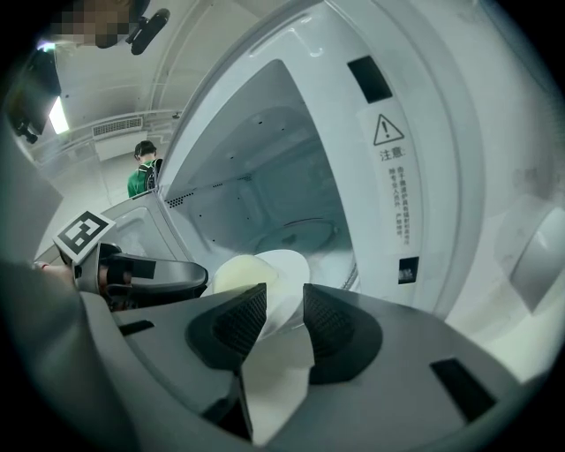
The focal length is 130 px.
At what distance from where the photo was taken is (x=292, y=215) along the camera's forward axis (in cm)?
38.9

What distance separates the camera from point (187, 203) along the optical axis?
24.0cm

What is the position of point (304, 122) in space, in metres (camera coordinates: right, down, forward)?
(0.035, -0.155, 0.185)

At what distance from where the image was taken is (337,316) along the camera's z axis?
0.202 feet

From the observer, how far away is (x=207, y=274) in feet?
0.432

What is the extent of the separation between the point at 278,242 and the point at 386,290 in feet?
0.702

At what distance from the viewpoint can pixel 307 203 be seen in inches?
13.86

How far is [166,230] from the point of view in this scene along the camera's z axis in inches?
8.01

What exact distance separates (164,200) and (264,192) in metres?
0.267

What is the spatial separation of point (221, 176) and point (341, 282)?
0.305m

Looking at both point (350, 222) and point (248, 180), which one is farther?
point (248, 180)

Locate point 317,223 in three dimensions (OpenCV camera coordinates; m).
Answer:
(0.075, 0.011, 0.282)

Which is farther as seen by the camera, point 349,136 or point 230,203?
point 230,203

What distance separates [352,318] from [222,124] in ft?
0.515

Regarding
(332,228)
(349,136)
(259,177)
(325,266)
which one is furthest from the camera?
(259,177)

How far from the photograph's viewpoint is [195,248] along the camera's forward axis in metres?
0.238

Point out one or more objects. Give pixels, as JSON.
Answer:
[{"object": "glass turntable", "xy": [300, 234]}]

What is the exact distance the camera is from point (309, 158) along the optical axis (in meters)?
0.299
